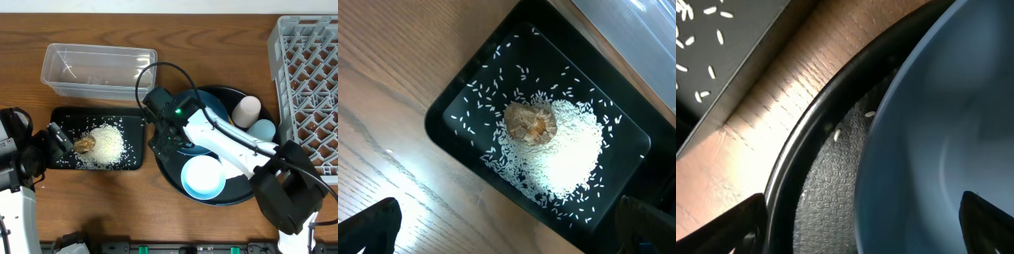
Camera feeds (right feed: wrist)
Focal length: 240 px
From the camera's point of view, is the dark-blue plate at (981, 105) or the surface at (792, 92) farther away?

The surface at (792, 92)

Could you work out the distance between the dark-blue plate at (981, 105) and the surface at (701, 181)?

7.0 inches

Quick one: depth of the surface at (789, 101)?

5.5 inches

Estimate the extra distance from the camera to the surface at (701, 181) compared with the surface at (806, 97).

1.2 inches

